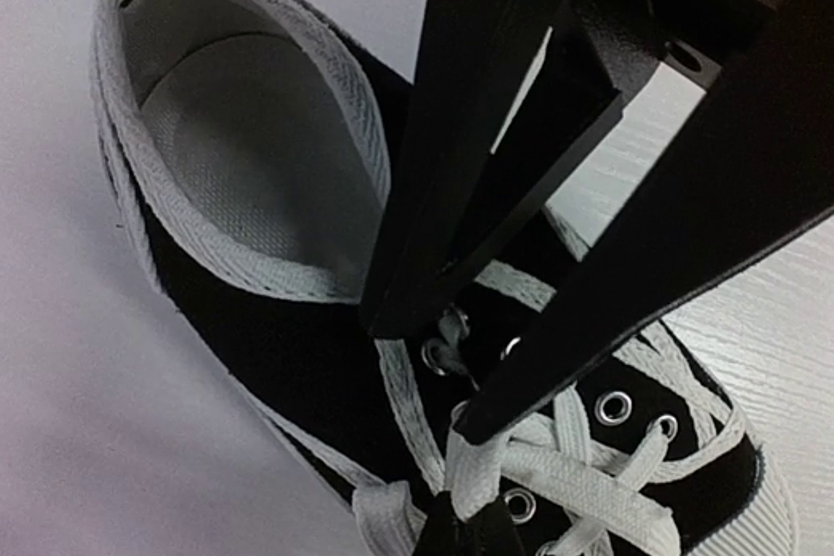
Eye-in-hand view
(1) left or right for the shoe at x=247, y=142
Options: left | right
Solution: left
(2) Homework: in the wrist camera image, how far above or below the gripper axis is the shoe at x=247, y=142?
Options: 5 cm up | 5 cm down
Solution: 5 cm up
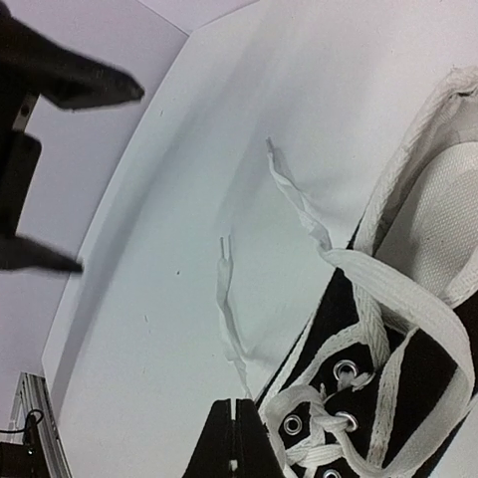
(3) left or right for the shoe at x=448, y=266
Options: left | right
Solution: right
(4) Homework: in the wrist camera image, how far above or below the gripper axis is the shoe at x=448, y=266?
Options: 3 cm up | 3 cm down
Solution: 3 cm up
